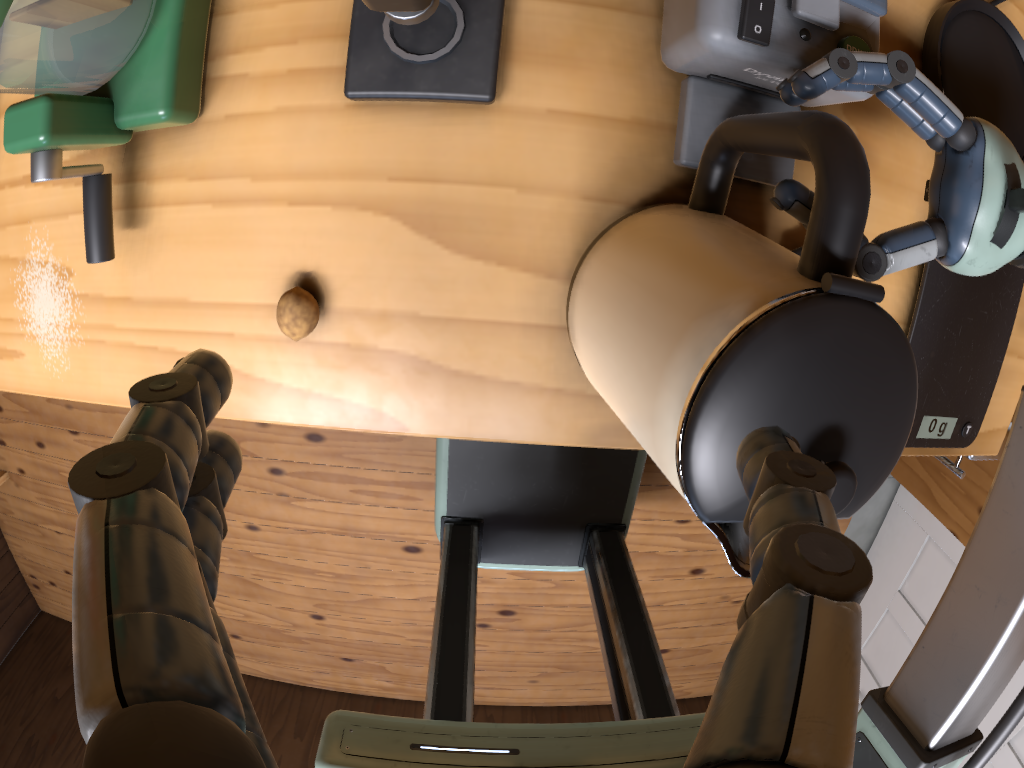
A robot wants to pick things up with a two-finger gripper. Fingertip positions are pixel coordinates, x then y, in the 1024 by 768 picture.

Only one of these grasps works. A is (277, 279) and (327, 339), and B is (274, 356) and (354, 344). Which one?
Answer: A

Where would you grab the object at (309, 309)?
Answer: [[274, 311], [334, 306]]

